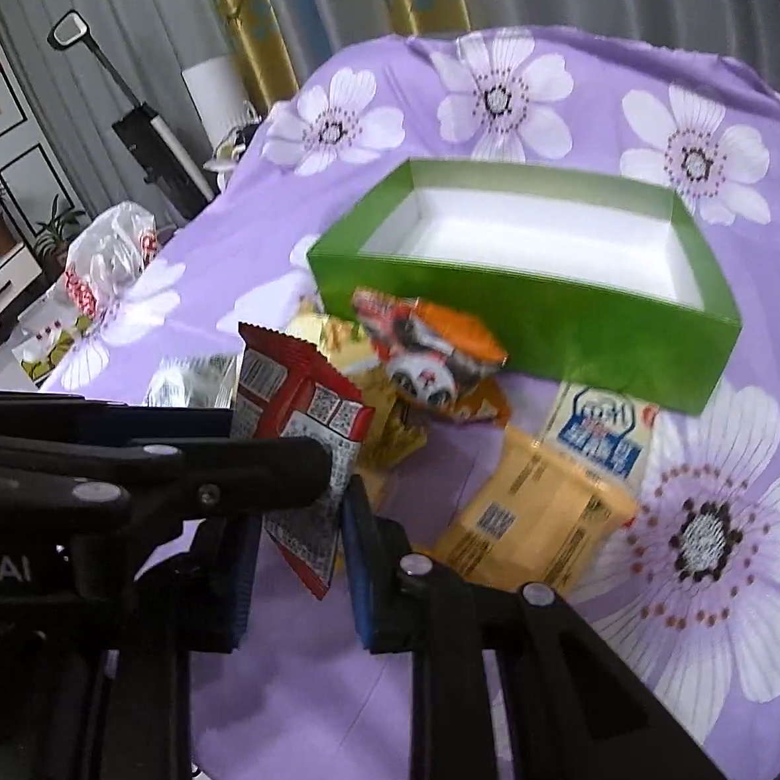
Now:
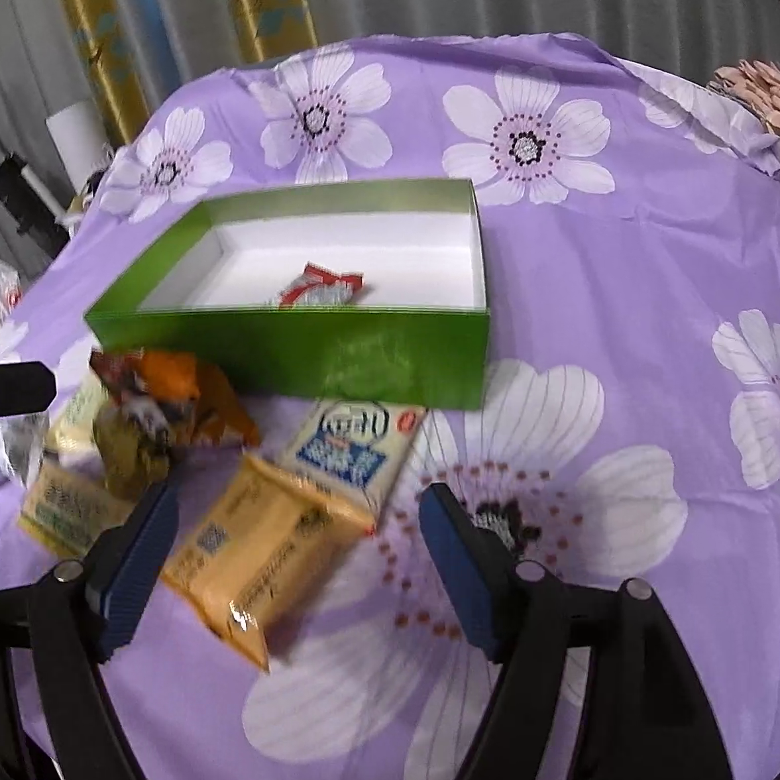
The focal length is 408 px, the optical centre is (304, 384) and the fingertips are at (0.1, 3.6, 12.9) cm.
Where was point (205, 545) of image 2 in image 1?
[486, 526]
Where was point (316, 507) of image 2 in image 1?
[595, 493]
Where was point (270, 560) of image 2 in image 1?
[564, 545]
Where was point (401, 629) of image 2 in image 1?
[644, 619]
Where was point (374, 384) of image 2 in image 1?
[614, 374]
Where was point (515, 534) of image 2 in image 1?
[726, 535]
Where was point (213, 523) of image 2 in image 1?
[494, 503]
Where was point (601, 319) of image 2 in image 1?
[774, 347]
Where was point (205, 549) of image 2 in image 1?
[487, 530]
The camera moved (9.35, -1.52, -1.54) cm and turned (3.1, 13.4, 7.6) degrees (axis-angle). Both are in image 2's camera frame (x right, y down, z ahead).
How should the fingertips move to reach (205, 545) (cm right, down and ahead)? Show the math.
Same point in image 1: (486, 526)
Lens distortion: too large to triangulate
Depth by eye ≈ 17.5 cm
Right of the camera ≈ -4.6 cm
Down from the camera ≈ 7.5 cm
Offset = (right, down, depth) - fingertips = (-4.6, 7.5, 17.5) - (0.1, 3.6, 12.9) = (-4.7, 3.9, 4.6) cm
Would closing now pinch that exact spot? no
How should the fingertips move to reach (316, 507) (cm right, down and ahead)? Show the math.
Same point in image 1: (595, 493)
Lens distortion: too large to triangulate
Depth by eye ≈ 18.3 cm
Right of the camera ≈ 0.6 cm
Down from the camera ≈ 5.7 cm
Offset = (right, down, depth) - fingertips = (0.6, 5.7, 18.3) - (0.1, 3.6, 12.9) = (0.5, 2.1, 5.4) cm
Would closing now pinch that exact spot? no
